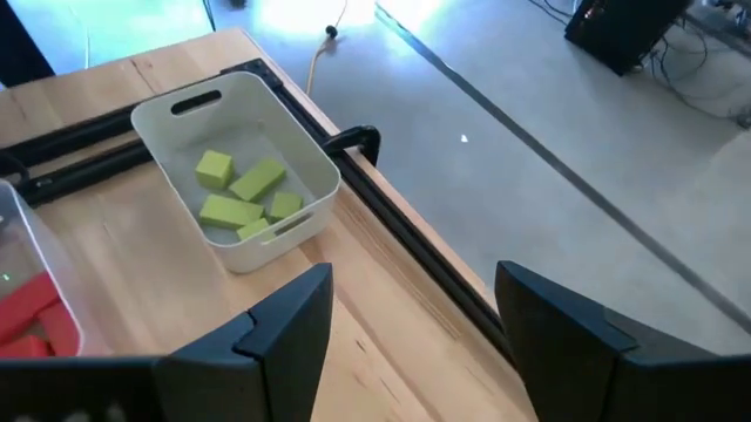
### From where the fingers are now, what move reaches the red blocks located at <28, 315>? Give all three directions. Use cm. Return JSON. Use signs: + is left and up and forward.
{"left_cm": 30.9, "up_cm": -13.7, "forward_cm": 17.0}

